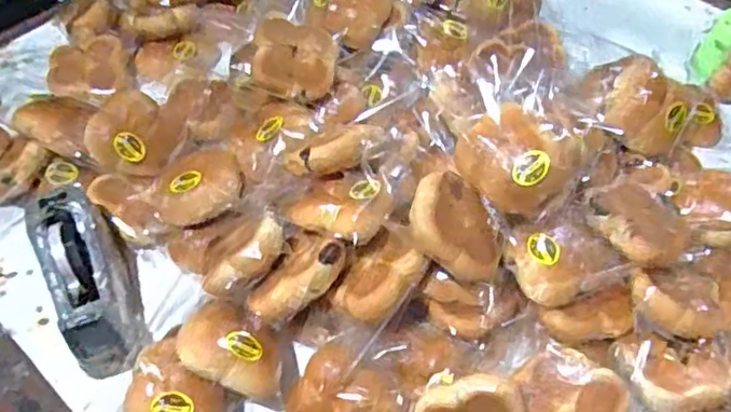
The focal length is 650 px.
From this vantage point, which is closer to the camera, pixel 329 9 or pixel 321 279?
pixel 321 279

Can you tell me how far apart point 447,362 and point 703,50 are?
657 mm

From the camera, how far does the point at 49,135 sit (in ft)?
2.704

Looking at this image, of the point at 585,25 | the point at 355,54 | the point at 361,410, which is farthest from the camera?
the point at 585,25

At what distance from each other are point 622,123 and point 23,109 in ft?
2.475

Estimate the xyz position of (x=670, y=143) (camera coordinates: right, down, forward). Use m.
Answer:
(0.385, -0.078, 0.826)

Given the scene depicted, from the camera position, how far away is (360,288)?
0.676 m

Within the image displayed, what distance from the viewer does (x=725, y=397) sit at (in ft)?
2.142

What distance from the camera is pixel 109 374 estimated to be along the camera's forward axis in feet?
2.409

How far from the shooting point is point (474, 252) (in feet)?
2.155

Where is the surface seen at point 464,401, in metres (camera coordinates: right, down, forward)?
(0.095, 0.188, 0.628)

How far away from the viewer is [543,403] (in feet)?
2.207

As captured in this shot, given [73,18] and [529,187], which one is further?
[73,18]

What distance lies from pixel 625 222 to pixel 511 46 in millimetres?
348

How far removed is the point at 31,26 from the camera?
1.048m

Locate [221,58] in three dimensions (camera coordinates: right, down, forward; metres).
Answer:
(-0.214, -0.219, 0.974)

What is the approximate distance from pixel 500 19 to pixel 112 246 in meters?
0.624

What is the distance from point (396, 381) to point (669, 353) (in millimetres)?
283

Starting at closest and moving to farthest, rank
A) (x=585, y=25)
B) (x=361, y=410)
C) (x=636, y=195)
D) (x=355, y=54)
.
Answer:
1. (x=361, y=410)
2. (x=636, y=195)
3. (x=355, y=54)
4. (x=585, y=25)

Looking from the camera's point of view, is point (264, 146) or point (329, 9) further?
point (329, 9)

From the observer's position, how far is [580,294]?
67.0 centimetres

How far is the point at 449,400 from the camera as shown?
2.078 feet

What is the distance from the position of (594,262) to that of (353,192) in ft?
0.859
